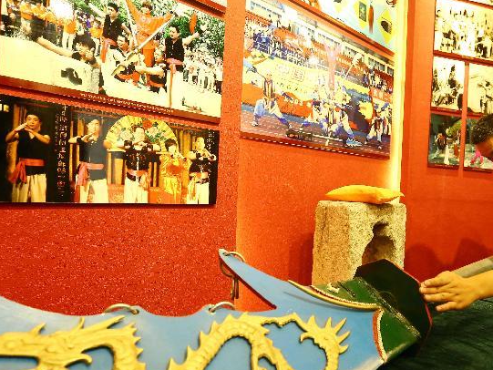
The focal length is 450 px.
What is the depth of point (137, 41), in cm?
147.2
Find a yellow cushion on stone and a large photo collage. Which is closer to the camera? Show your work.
Yellow cushion on stone: at (363, 194), depth ~ 204.0 cm
Large photo collage: at (464, 66), depth ~ 274.7 cm
Depths: 204.0 < 274.7
Closer to the camera: yellow cushion on stone
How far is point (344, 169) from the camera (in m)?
2.435
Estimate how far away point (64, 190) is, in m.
1.339
